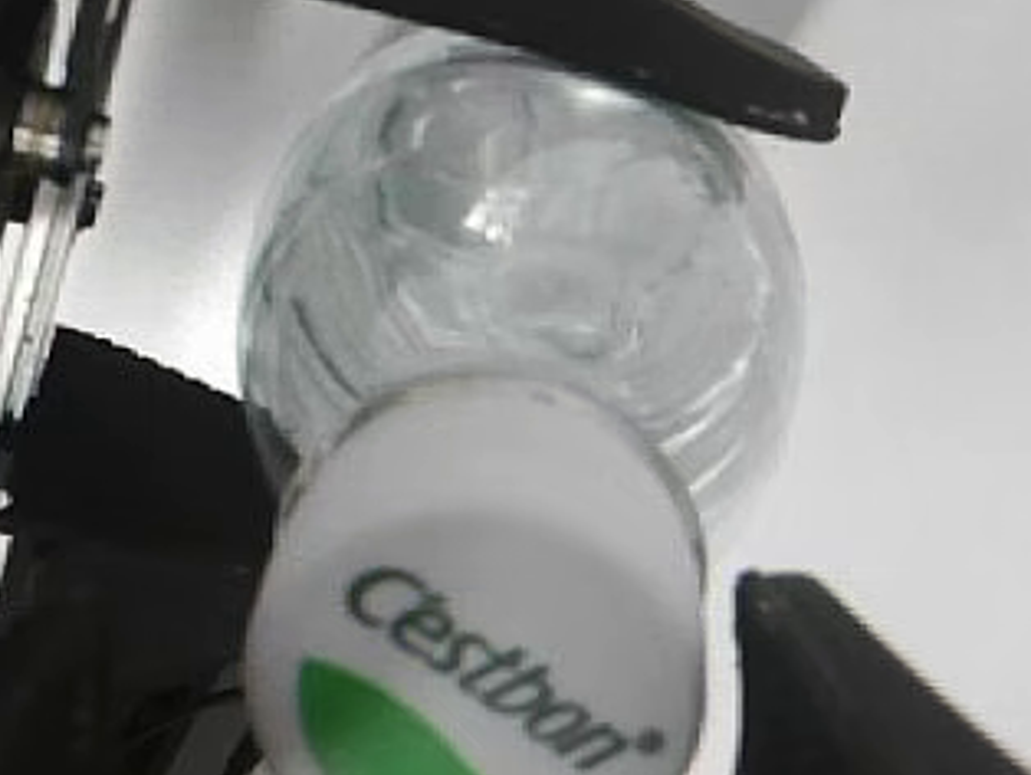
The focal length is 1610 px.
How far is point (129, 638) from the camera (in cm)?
16.4
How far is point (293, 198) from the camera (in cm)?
16.5
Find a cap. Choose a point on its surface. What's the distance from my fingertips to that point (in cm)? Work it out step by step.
Where the fingertips would meet: pixel (425, 711), depth ≈ 12.1 cm
Cap: pixel (484, 674), depth ≈ 10.1 cm
Forward = object depth - fingertip depth = 10.1 - 12.1 = -2.0 cm
Right of the fingertips ≈ 0.4 cm
Down from the fingertips ≈ -0.6 cm
Total distance = sqrt(forward^2 + right^2 + down^2) = sqrt((-2.0)^2 + 0.4^2 + (-0.6)^2) = 2.1 cm
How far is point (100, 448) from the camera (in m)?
0.177
